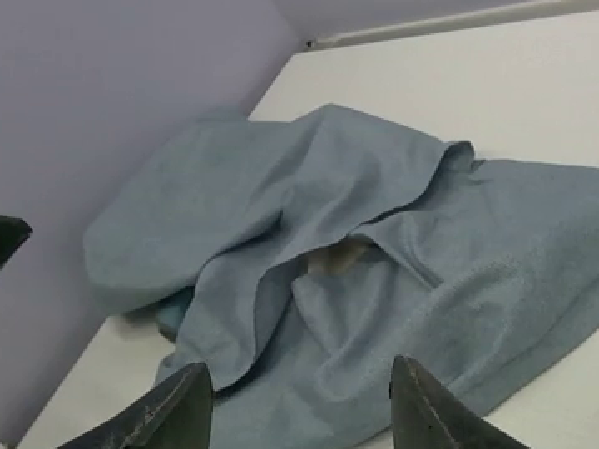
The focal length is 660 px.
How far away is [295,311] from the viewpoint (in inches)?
24.74

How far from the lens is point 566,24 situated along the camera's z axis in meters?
0.664

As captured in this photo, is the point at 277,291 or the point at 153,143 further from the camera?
the point at 153,143

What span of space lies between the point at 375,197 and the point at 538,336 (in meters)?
0.238

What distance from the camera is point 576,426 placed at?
1.336ft

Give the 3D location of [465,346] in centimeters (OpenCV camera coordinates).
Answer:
(11.8, 8.7, 46.0)

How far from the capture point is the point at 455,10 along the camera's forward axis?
847mm

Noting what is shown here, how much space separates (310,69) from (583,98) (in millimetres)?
455

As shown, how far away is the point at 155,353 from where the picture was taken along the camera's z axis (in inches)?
29.83

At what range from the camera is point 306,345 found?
59.5 centimetres

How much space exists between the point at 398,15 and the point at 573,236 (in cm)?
54.6

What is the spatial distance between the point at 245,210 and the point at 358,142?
0.503ft

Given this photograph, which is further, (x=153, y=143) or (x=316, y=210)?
(x=153, y=143)

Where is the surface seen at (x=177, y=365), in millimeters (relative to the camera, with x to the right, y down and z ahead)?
(-122, 141, 653)

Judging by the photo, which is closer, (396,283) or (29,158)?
(396,283)

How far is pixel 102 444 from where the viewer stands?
92mm

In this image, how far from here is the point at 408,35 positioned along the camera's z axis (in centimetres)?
87.7

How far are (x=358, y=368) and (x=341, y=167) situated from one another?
245mm

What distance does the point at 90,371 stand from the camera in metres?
0.821

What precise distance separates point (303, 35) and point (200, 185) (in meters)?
0.371

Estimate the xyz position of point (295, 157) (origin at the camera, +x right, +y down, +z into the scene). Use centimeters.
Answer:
(-0.4, -7.5, 75.3)
